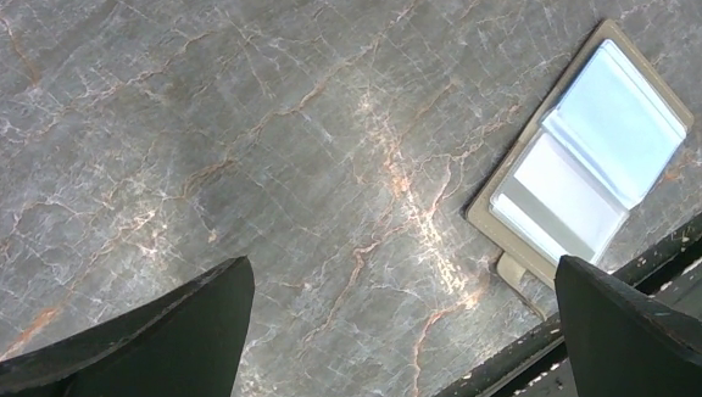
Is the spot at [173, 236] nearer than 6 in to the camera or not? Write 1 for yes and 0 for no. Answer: 0
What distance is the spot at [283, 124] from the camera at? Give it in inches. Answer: 11.3 in
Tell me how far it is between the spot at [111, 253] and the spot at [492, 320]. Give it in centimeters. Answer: 22.6 cm
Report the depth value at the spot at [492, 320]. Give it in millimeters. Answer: 338 mm
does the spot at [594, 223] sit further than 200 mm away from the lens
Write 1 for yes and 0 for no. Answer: 1
